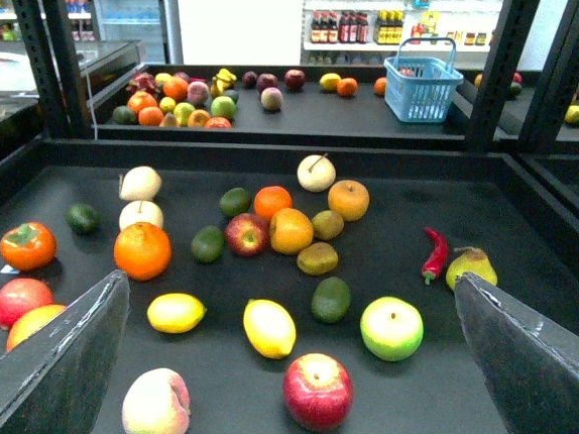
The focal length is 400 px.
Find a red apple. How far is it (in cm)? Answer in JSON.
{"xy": [246, 234], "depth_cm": 72.6}
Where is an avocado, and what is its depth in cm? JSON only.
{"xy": [330, 300], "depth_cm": 60.1}
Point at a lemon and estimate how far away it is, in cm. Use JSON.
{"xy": [269, 328], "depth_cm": 54.3}
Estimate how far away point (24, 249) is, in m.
0.687
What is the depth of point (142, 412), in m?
0.425
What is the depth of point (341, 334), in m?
0.596
